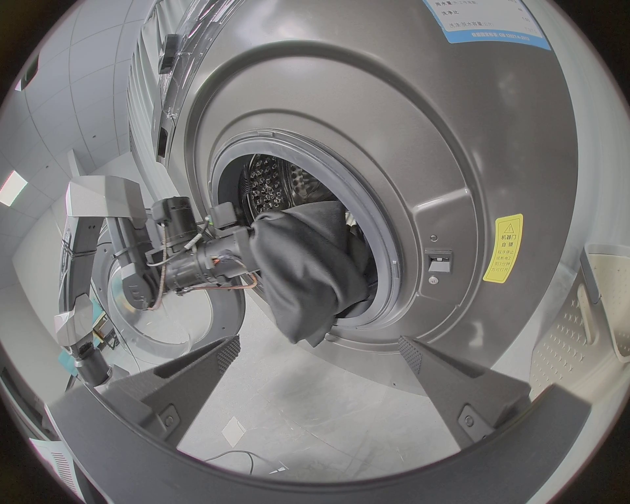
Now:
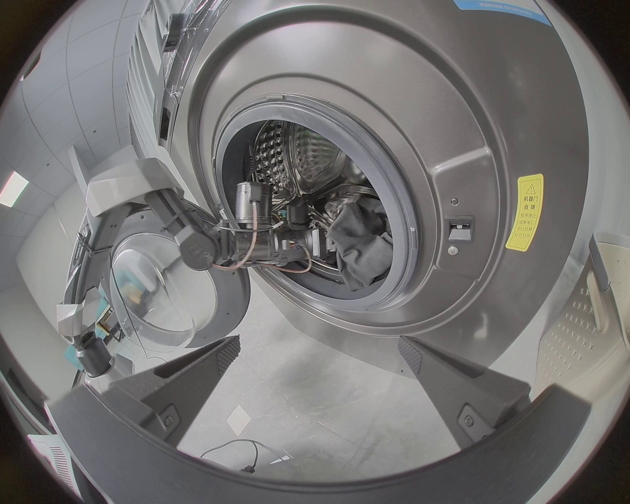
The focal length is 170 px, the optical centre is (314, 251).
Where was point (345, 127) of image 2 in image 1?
[331, 167]
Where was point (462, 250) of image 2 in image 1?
[442, 280]
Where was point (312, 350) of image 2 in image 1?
[307, 364]
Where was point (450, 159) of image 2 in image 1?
[429, 199]
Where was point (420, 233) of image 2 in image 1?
[402, 264]
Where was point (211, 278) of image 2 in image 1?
[206, 293]
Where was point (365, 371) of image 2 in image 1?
[359, 384]
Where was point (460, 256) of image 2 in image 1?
[441, 285]
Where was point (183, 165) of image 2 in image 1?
[181, 183]
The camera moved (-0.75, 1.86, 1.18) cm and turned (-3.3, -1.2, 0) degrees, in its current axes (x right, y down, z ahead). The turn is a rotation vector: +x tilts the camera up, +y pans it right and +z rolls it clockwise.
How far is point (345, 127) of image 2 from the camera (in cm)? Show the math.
Match in image 1: (331, 167)
Lens distortion: too large to triangulate
Depth by eye ≈ 10.6 cm
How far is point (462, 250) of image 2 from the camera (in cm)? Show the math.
Match in image 1: (442, 280)
Lens distortion: too large to triangulate
Depth by eye ≈ 11.2 cm
